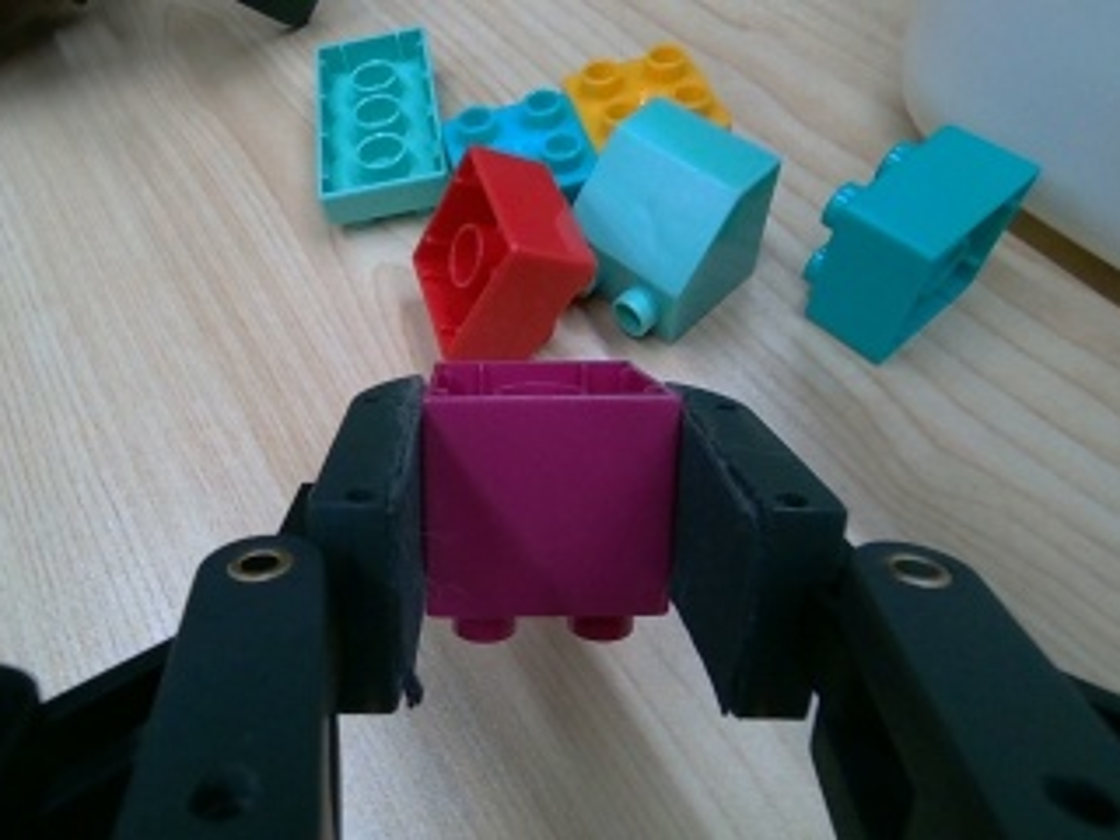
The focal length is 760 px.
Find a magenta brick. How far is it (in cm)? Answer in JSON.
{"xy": [547, 432], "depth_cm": 9.3}
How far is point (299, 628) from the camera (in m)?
0.063
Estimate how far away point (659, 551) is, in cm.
9.6
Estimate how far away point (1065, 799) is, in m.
0.048
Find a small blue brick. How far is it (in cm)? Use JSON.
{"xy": [918, 225], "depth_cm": 13.2}
